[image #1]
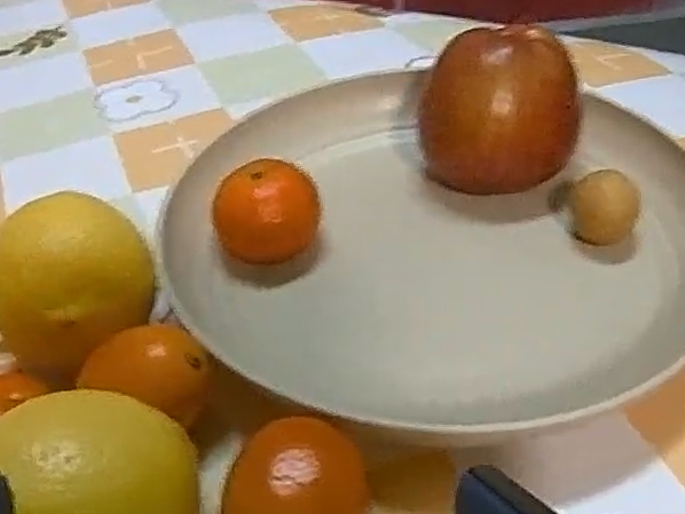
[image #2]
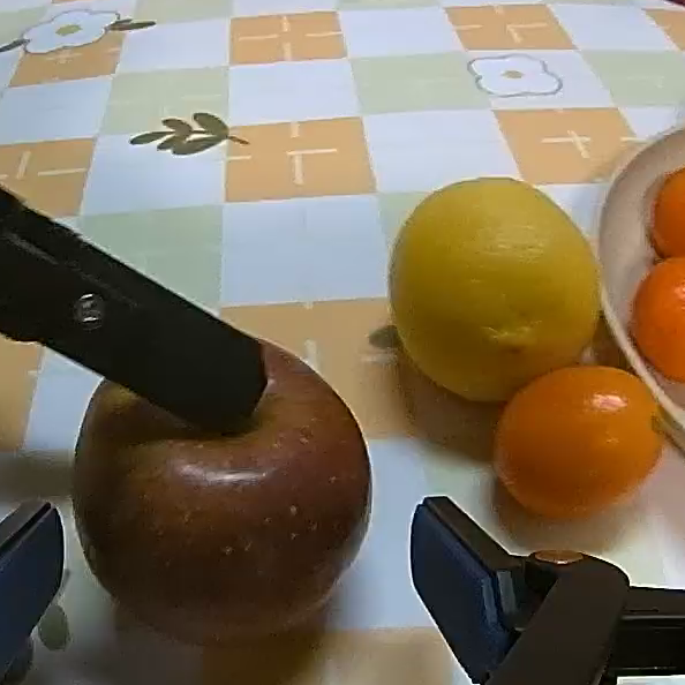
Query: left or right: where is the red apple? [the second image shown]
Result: left
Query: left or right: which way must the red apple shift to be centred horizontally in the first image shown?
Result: left
